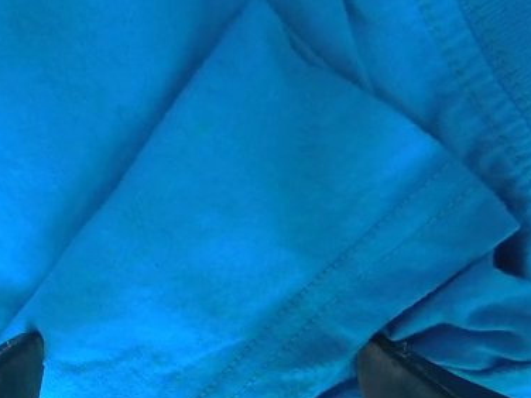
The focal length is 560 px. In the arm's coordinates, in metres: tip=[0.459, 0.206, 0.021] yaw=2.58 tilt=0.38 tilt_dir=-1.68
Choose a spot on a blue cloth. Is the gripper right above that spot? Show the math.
Blue cloth: pixel (213, 158)
Going straight down, the gripper lands at: (198, 349)
Error right in the picture ~ 0.005 m
Error up in the picture ~ 0.053 m
Picture right, in the arm's axes = (cos(yaw), sin(yaw)) = (cos(2.58), sin(2.58)) = (-0.846, 0.533)
Picture up, in the arm's axes = (-sin(yaw), cos(yaw)) = (-0.533, -0.846)
Move = error right * picture right + error up * picture up = 0.005 * (-0.846, 0.533) + 0.053 * (-0.533, -0.846) = (-0.032, -0.042) m
New position = tip + move = (0.459, 0.206) + (-0.032, -0.042) = (0.427, 0.164) m
Length of the move = sqrt((-0.032)**2 + (-0.042)**2) = 0.053 m
Lined up (within 0.02 m)? 0.053 >= 0.02, so no
